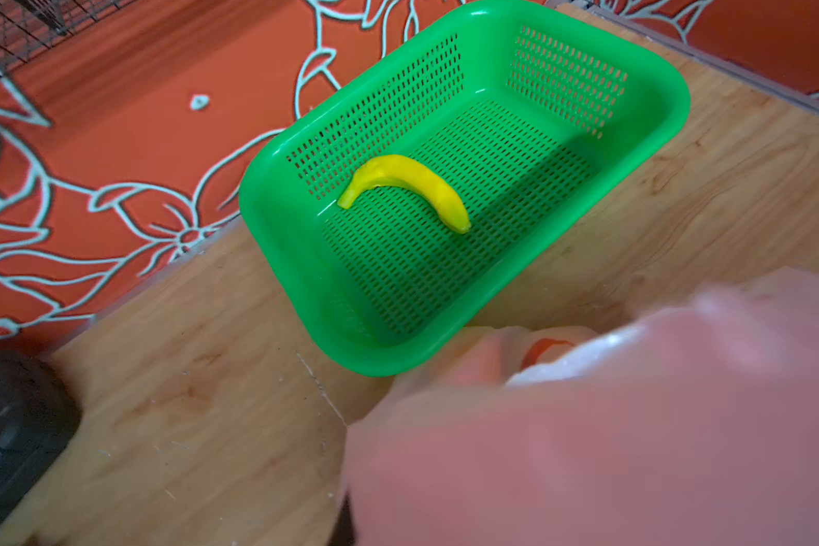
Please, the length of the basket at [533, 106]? It measures roughly 37.5 cm.
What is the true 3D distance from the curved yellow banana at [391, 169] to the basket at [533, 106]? Around 19.3 cm, point to point.
